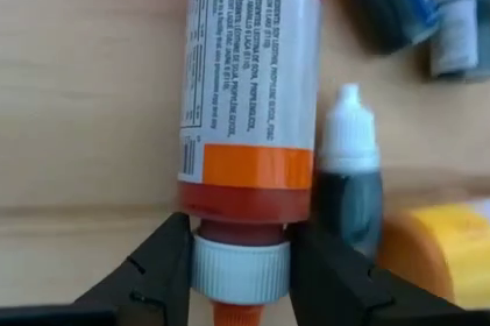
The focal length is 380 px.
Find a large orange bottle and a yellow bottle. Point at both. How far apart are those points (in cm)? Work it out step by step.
Large orange bottle: at (248, 80), depth ≈ 7.7 cm
Yellow bottle: at (484, 248), depth ≈ 9.1 cm
Gap in the image plane ≈ 7.0 cm
Depth gap = 9.1 - 7.7 = 1.4 cm
Straight-line distance = √(gap in the image plane² + depth gap²) = √(7.0² + 1.4²) = 7.1 cm
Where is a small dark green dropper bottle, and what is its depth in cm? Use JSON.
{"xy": [348, 179], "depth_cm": 10.1}
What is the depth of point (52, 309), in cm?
3.5
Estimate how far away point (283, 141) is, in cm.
8.0
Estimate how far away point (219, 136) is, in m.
0.080
